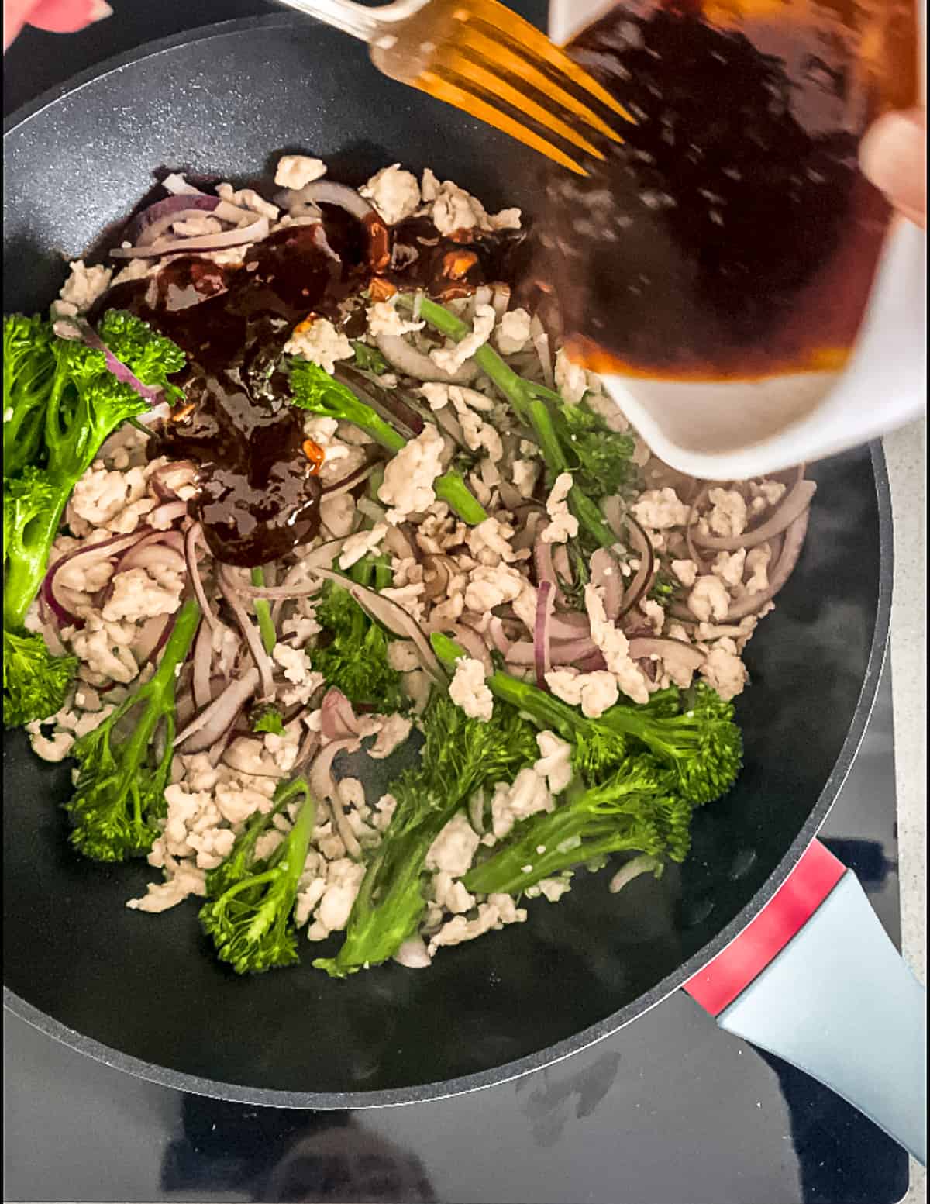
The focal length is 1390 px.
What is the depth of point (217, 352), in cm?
40.8
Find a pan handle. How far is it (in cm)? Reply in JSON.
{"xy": [829, 997], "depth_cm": 42.0}
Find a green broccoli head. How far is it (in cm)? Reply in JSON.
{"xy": [424, 821], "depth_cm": 41.1}
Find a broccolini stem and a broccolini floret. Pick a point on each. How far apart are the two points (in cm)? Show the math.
Broccolini stem: at (525, 413), depth ≈ 42.3 cm
Broccolini floret: at (631, 727), depth ≈ 40.2 cm
Difference across the image ≈ 9.8 cm
Depth difference = 42.3 - 40.2 = 2.1 cm
Straight-line distance = √(difference across the image² + depth difference²) = √(9.8² + 2.1²) = 10.0 cm
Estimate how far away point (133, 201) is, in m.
0.423
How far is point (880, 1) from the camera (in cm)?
29.9
